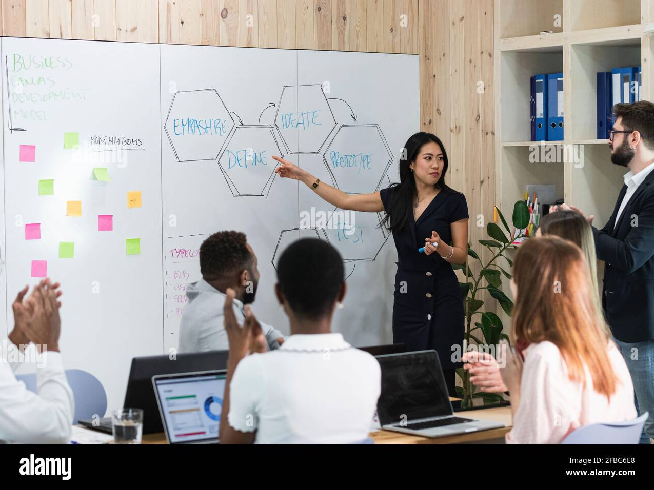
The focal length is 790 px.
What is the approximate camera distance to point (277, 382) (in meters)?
1.85

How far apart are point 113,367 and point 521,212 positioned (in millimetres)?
2264

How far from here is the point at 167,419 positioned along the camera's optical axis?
2.22 metres

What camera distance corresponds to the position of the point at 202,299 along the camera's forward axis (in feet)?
8.82

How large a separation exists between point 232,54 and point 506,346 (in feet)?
8.36

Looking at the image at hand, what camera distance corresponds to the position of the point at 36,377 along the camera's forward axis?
2453 mm

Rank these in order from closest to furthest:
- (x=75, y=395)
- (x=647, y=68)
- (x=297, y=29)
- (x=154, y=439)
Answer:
(x=154, y=439)
(x=75, y=395)
(x=647, y=68)
(x=297, y=29)

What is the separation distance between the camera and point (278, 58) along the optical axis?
4.35 meters

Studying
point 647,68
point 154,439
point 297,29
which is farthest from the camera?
point 297,29

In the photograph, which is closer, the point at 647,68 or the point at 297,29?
the point at 647,68

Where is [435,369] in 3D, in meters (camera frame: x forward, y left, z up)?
(2.55, -0.35, -0.40)

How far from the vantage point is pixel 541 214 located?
4507mm

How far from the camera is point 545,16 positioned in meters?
4.61

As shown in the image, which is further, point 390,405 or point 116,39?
point 116,39

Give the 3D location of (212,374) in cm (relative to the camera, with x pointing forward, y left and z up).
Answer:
(230, 33, -38)

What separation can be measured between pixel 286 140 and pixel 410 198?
0.78 meters

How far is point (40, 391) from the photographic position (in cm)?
208

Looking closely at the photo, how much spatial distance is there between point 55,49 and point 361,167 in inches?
70.4

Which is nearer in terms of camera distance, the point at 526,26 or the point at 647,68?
the point at 647,68

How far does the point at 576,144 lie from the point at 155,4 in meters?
2.29

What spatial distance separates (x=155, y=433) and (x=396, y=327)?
202cm

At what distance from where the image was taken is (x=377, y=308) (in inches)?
185

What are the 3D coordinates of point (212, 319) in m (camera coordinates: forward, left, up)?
(2.66, 0.38, -0.25)
